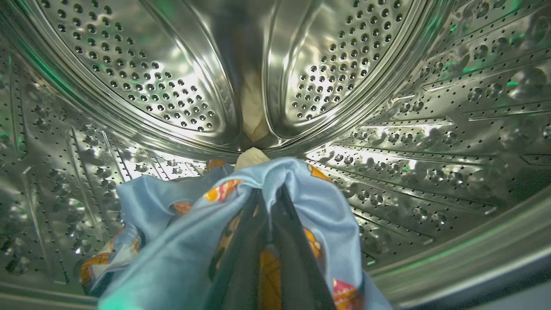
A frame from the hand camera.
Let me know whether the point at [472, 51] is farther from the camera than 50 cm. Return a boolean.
False
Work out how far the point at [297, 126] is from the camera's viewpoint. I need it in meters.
~0.353 m.
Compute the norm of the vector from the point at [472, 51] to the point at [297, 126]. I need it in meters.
~0.231 m.
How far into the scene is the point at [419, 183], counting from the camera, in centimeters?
~22.3 cm.
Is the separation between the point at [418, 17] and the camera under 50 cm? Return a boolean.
True
